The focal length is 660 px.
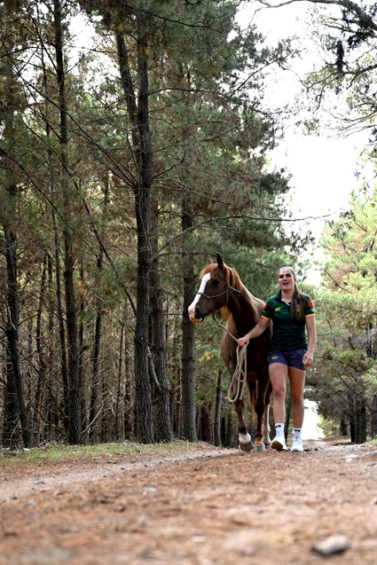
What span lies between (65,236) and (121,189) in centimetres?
553

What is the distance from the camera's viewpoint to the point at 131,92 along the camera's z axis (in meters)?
15.1

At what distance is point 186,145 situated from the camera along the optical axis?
592 inches

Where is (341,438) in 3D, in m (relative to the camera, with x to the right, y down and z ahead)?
(11.85, 12.05, 50.40)

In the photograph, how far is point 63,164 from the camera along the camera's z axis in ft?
38.4

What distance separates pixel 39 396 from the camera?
2701 centimetres

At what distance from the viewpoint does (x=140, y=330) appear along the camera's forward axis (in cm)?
1426

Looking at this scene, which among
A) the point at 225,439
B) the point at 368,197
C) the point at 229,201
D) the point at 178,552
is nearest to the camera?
the point at 178,552

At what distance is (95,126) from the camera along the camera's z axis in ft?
49.7

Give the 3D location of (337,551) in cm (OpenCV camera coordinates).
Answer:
(55, 99, 240)

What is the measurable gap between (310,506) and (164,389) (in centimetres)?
1350

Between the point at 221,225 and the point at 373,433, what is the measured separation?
61.8 ft

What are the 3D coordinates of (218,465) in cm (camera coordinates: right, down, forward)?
(30, 181, 648)

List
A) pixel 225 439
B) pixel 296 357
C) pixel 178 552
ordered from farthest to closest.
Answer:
pixel 225 439, pixel 296 357, pixel 178 552

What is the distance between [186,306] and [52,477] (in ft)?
41.8

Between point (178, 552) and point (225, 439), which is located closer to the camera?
point (178, 552)

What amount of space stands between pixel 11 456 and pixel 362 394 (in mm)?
25850

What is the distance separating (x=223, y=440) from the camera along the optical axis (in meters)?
44.1

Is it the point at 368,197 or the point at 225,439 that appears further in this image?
the point at 225,439

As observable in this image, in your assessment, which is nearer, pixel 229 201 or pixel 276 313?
pixel 276 313

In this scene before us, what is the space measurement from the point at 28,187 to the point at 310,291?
17.8 metres

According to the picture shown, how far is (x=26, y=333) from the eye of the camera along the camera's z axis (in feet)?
91.4

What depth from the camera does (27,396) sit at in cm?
2726
